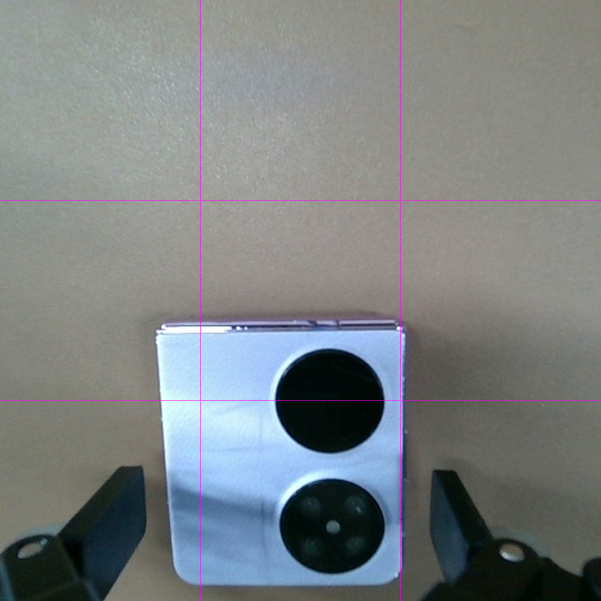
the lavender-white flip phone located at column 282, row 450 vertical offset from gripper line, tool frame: Up: 16 millimeters
